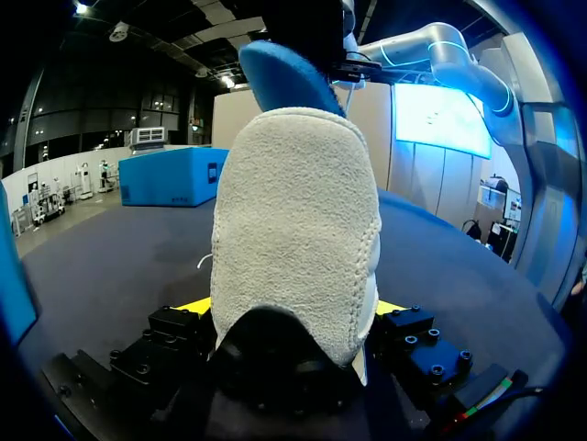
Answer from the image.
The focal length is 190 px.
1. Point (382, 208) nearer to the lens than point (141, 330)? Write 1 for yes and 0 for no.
0
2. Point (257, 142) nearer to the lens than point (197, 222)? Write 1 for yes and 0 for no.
1
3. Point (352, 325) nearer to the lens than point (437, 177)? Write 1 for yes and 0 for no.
1
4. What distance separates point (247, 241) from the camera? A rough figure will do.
6 centimeters.
